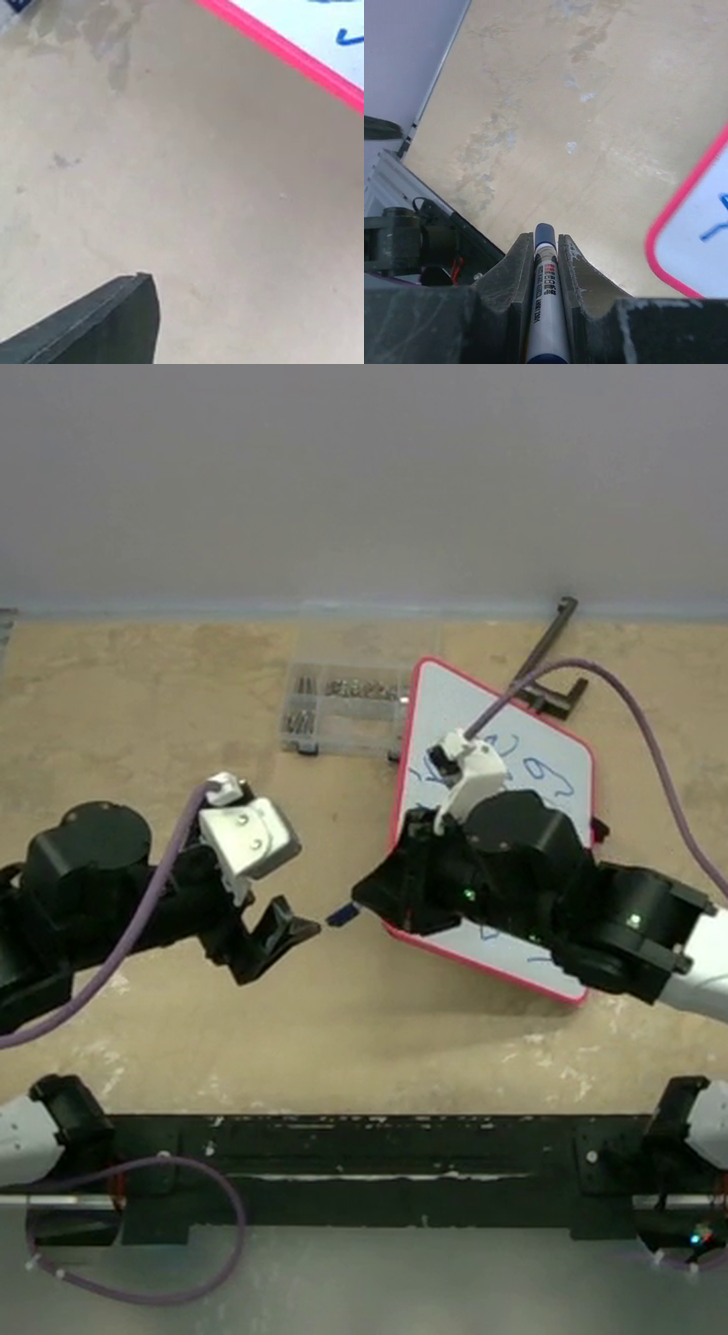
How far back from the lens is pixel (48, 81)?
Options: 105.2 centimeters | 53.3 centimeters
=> 53.3 centimeters
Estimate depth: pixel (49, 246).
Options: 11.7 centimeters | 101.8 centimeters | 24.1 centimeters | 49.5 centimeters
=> 49.5 centimeters
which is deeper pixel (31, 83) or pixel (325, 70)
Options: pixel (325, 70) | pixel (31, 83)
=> pixel (31, 83)
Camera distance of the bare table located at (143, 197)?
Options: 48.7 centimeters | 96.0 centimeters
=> 48.7 centimeters
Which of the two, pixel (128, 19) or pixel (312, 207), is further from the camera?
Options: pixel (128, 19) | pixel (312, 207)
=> pixel (128, 19)
